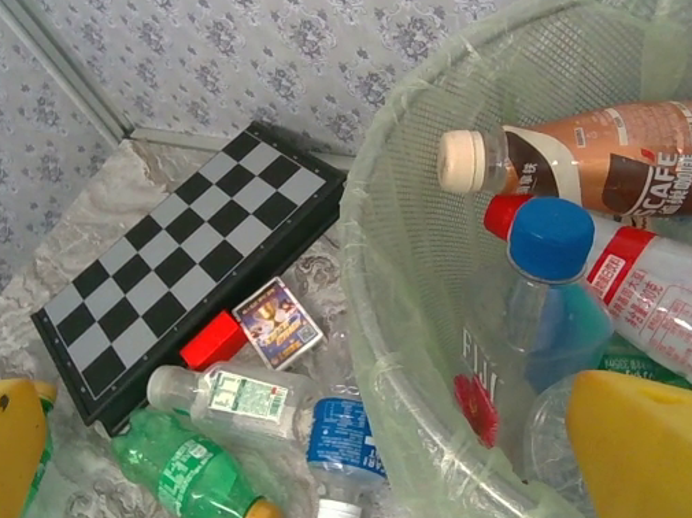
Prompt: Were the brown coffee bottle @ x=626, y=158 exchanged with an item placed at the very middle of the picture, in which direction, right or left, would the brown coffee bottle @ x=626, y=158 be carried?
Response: left

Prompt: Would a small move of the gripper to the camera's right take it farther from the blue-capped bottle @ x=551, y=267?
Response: no

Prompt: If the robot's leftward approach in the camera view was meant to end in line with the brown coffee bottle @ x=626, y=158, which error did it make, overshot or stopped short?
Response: overshot

